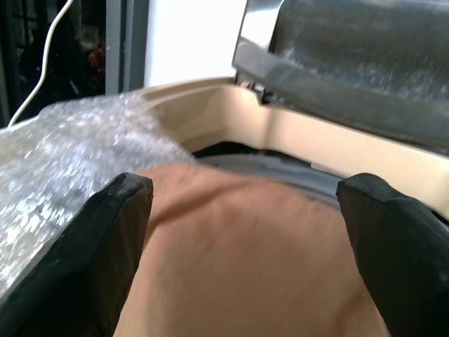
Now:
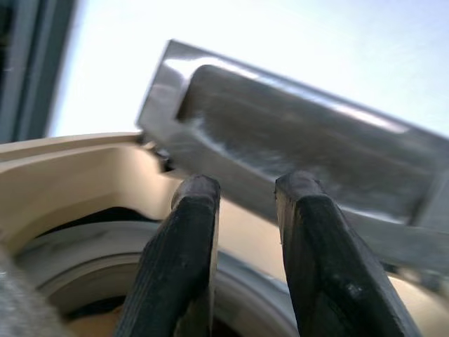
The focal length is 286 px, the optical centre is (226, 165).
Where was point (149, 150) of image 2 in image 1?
[246, 87]
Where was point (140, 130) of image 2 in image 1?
[236, 70]
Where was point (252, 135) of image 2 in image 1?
[346, 54]
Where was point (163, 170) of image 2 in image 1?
[262, 103]
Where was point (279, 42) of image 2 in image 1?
out of view
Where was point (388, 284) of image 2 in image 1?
on the gripper
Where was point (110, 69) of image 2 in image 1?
[190, 29]
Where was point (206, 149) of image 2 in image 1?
[301, 76]
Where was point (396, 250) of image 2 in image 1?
out of view
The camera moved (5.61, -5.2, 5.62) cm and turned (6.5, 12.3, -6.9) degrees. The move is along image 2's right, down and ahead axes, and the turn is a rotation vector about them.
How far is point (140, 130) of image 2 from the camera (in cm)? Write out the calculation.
Same point in image 1: (236, 70)
Lens distortion: small
Corrected for the turn = (236, 70) rotated by (-6.5, -12.3, 6.9) degrees = (184, 102)
Disparity in x = 184 - 140 = 44 px
Pixels from centre = 184 - 226 = -42 px
Depth = (focal length * move right - pixels from centre * move ahead) / disparity = (286 * 5.61 - (-42) * 5.62) / 44 = (1604.46 - (-236.04)) / 44 = 1840.5 / 44 = 41.8 cm
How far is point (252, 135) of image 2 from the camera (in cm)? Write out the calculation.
Same point in image 1: (346, 54)
Lens distortion: small
Corrected for the turn = (346, 54) rotated by (-6.5, -12.3, 6.9) degrees = (285, 106)
Disparity in x = 285 - 252 = 33 px
Pixels from centre = 285 - 226 = 59 px
Depth = (focal length * move right - pixels from centre * move ahead) / disparity = (286 * 5.61 - 59 * 5.62) / 33 = (1604.46 - 331.58) / 33 = 1272.88 / 33 = 38.6 cm
